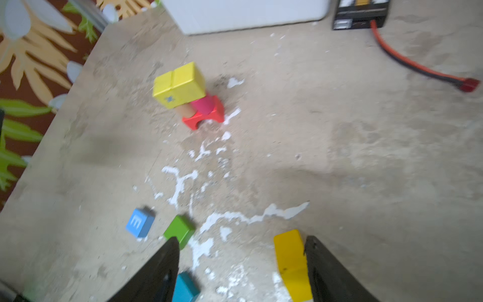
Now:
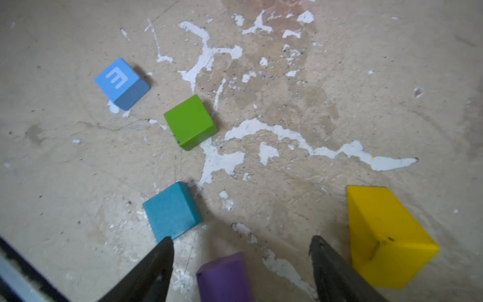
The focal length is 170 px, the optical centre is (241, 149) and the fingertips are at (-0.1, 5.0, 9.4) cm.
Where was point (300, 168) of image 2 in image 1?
[245, 235]
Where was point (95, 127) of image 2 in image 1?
[131, 254]
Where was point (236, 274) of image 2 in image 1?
out of view
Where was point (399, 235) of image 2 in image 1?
[290, 264]
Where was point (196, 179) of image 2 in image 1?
[190, 266]
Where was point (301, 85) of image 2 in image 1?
[233, 180]
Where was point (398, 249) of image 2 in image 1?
[290, 273]
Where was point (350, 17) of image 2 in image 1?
[249, 125]
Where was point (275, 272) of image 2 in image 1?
out of view
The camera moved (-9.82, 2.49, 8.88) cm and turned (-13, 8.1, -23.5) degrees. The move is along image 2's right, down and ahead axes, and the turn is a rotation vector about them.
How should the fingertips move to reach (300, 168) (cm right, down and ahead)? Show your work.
Match in image 1: (245, 235)
Lens distortion: small
Corrected for the turn = (245, 235) rotated by (13, -8.1, 23.5) degrees = (197, 183)
Parallax in x = 197 - 300 = -103 px
Pixels from centre = 197 - 241 = -44 px
Depth = (focal length * move right - pixels from centre * move ahead) / parallax = (170 * (-9.82) - (-44) * 8.88) / (-103) = (-1669.4 - (-390.72)) / (-103) = -1278.68 / (-103) = 12.4 cm
Right of the camera = (x - centre x) * depth / focal length = (300 - 241) * 12.4 / 170 = 4.3 cm
Down from the camera = (y - centre y) * depth / focal length = (168 - 149) * 12.4 / 170 = 1.4 cm
Offset = (right, down, depth) - fingertips = (4.3, 1.4, 12.4) - (-0.1, 5.0, 9.4) = (4.4, -3.6, 3.0) cm
Between the fingers? no
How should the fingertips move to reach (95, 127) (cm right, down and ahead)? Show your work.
Match in image 1: (131, 254)
Lens distortion: small, but non-square pixels can throw off triangulation
Estimated depth ~ 14.9 cm
Right of the camera = (x - centre x) * depth / focal length = (95 - 241) * 14.9 / 170 = -12.8 cm
Down from the camera = (y - centre y) * depth / focal length = (127 - 149) * 14.9 / 170 = -1.9 cm
Offset = (right, down, depth) - fingertips = (-12.8, -1.9, 14.9) - (-0.1, 5.0, 9.4) = (-12.7, -6.9, 5.5) cm
Between the fingers? no
